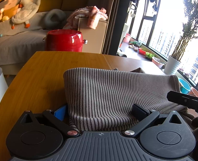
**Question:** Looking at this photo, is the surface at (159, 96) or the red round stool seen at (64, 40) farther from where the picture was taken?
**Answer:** Of the surface at (159, 96) and the red round stool seen at (64, 40), the one sitting further away is the red round stool seen at (64, 40).

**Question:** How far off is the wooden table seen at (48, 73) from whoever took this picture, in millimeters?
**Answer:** The distance from the camera to the wooden table seen at (48, 73) is 222 millimeters.

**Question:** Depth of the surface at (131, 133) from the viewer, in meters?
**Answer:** The surface at (131, 133) appears at a camera distance of 0.061 meters.

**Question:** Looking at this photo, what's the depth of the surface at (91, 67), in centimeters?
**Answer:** The distance between the lens and the surface at (91, 67) is 27.9 centimeters.

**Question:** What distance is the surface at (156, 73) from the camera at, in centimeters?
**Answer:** The distance from the camera to the surface at (156, 73) is 34.3 centimeters.

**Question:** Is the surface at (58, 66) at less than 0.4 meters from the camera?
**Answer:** Yes.

